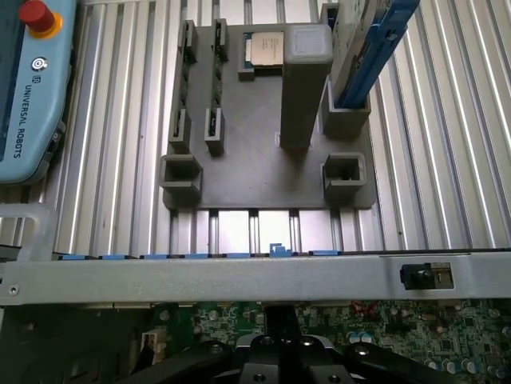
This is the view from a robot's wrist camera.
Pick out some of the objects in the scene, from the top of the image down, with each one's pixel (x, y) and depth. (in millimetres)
blue plastic tool: [383, 36], 206 mm
CPU processor chip: [263, 49], 338 mm
gray rectangular post: [308, 54], 186 mm
green circuit board: [469, 340], 247 mm

